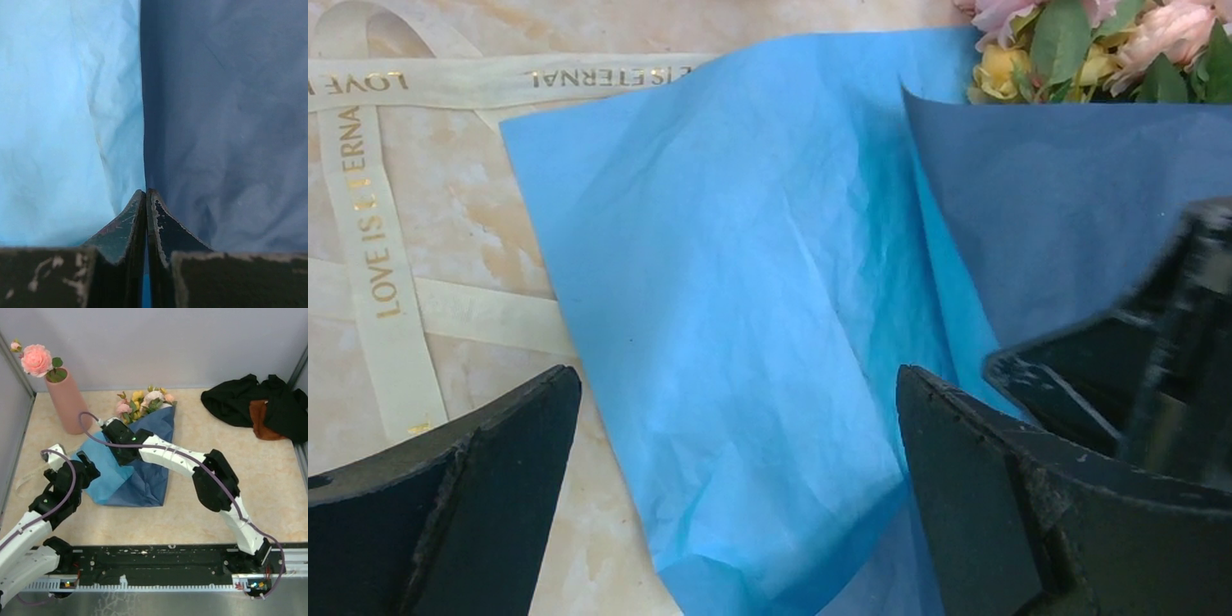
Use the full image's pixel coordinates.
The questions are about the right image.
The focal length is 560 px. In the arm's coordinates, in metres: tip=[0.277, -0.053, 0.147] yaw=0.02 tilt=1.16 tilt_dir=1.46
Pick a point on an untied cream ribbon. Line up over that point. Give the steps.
Untied cream ribbon: pixel (375, 244)
Where the gripper would land: (659, 416)
Offset right in the picture: about -0.134 m
Offset up in the picture: about 0.075 m
Picture right, in the arm's axes = (cos(yaw), sin(yaw)) = (cos(0.02), sin(0.02)) = (1.000, 0.020)
Picture up, in the arm's axes = (-sin(yaw), cos(yaw)) = (-0.020, 1.000)
Move = offset right * picture right + offset up * picture up = -0.134 * (1.000, 0.020) + 0.075 * (-0.020, 1.000) = (-0.136, 0.072) m
Goal = tip + move = (0.277, -0.053) + (-0.136, 0.072) = (0.141, 0.019) m
Length of the move = sqrt((-0.136)^2 + 0.072^2) = 0.154 m
Lined up already (within 0.02 m)? 0.154 >= 0.02, so no
